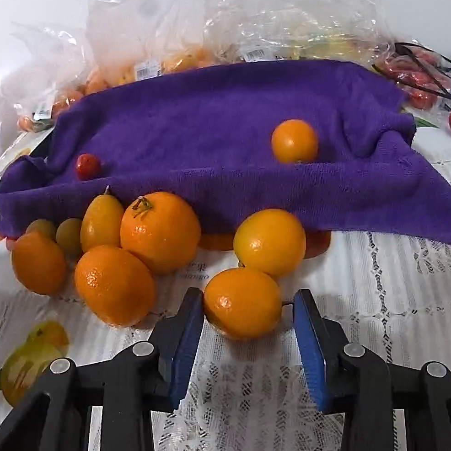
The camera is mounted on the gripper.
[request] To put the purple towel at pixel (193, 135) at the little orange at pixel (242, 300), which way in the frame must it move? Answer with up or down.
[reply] down
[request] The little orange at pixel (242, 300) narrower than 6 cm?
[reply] Yes
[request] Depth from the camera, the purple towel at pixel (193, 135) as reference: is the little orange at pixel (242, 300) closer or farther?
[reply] closer
